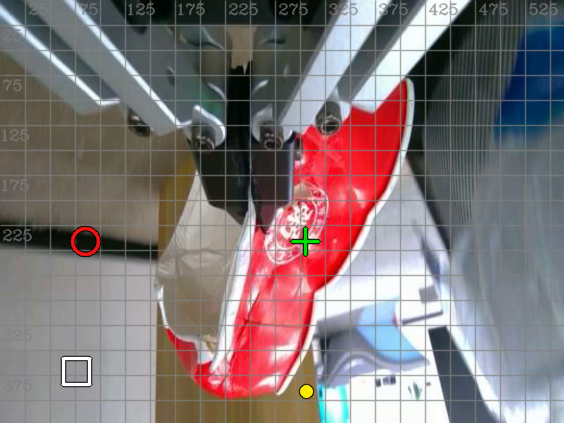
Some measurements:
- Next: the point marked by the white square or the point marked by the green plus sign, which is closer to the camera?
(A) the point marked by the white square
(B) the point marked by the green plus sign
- (B)
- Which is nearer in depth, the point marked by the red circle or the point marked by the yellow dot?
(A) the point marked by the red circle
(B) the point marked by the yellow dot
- (B)
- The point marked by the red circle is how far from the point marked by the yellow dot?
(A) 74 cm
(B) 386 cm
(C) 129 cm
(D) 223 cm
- (A)
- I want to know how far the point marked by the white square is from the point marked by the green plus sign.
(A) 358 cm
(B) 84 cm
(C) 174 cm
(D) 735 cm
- (B)
